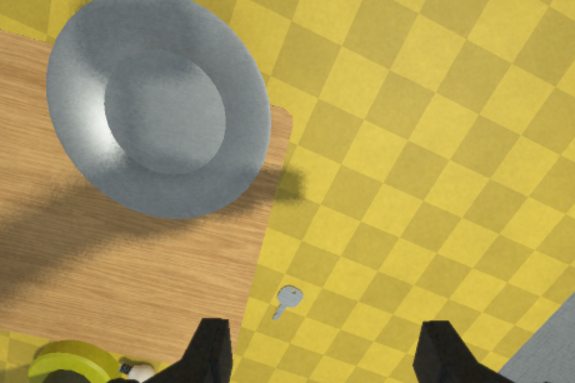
Q: teleop check: sideways distance from claw to pixel (x=1, y=49)?
A: left 0.225 m
Q: How far does the TCP still need to travel forward to reach the level of the plate @ (x=158, y=103)?
A: 0.184 m
Q: Homework: in the wrist camera image, how far above or below the gripper axis is the bulb @ (x=136, y=372)?
A: down 0.225 m
Q: Is the bulb @ (x=136, y=372) sitting left or right of the fingertips?
A: left
